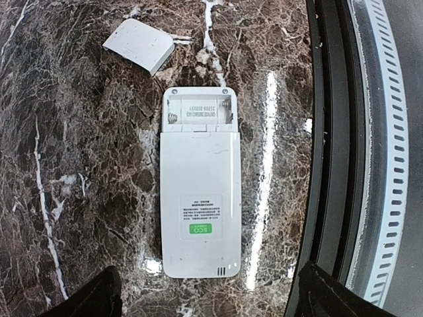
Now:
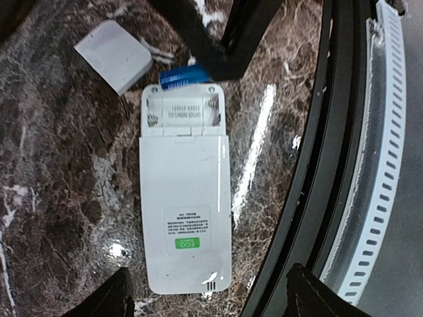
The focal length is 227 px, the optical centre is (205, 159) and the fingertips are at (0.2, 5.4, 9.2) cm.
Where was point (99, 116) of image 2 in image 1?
[137, 96]
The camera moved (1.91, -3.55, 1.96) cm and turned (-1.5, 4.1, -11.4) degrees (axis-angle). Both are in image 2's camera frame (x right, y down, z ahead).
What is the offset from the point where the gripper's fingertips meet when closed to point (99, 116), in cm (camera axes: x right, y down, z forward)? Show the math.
Match in image 1: (137, 96)
Lens distortion: large, but it has little effect on this depth
Without the rotation = (137, 96) rotated by (1.5, -4.1, 11.4) degrees = (133, 74)
Shift in y = 74 − 116 = -42 px
Pixels from centre = 74 − 159 = -85 px
Depth = (focal length × move down − pixels from centre × move ahead) / shift = (227 × (-3.55) − (-85) × 1.96) / (-42) = (-805.85 − (-166.6)) / (-42) = -639.25 / (-42) = 15.2 cm
Right of the camera ≈ -7.8 cm
Down from the camera ≈ -3.1 cm
From the fingertips = (right, down, depth) − fingertips = (-7.8, -3.1, 15.2) − (0.2, 5.4, 9.2) = (-8.0, -8.5, 6.0) cm
Would closing now pinch that exact spot? no
